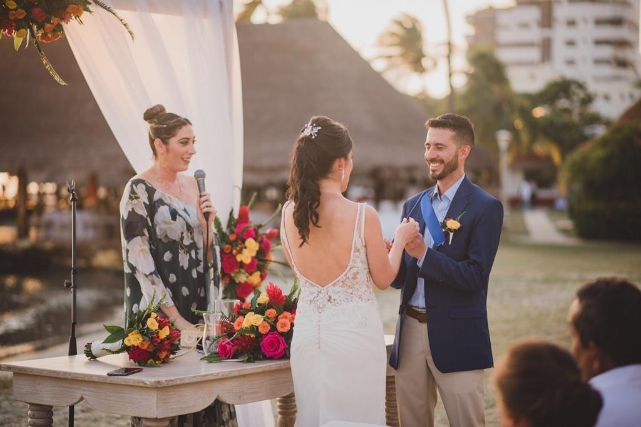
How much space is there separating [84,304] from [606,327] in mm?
12905

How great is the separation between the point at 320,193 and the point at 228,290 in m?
1.70

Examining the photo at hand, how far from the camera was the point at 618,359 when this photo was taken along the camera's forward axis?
2607 mm

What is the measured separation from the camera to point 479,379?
4.06m

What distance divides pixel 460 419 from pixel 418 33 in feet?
170

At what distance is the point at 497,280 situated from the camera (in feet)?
55.5

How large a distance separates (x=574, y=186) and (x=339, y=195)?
29.4m

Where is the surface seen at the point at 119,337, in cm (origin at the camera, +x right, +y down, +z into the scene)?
(-101, 63, 393)

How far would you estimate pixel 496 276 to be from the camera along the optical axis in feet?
57.7

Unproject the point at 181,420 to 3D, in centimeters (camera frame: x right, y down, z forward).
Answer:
(-79, 118, 442)

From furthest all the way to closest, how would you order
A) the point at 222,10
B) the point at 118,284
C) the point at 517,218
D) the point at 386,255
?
the point at 517,218 → the point at 118,284 → the point at 222,10 → the point at 386,255

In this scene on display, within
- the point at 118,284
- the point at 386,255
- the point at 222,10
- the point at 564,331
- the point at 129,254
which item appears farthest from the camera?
the point at 118,284

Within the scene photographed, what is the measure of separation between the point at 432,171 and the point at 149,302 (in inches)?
64.0

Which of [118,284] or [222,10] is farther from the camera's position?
[118,284]

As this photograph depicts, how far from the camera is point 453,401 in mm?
4008

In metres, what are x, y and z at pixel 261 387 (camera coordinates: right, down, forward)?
(-0.30, 0.89, 3.95)

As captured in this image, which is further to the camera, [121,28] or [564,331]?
[564,331]

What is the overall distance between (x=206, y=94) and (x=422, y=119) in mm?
20888

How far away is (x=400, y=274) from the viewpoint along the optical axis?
13.8ft

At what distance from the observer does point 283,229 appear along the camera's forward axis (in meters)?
3.79

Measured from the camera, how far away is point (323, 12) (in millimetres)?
45312

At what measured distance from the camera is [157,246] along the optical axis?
444 cm

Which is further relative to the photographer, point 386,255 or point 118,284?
point 118,284
